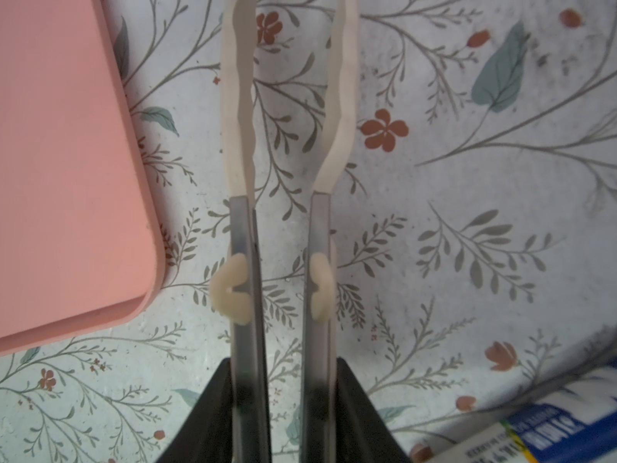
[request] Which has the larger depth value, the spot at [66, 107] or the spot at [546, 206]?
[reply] spot at [66, 107]
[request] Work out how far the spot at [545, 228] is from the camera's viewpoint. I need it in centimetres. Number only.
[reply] 11.5
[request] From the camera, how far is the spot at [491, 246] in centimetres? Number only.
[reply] 11.8
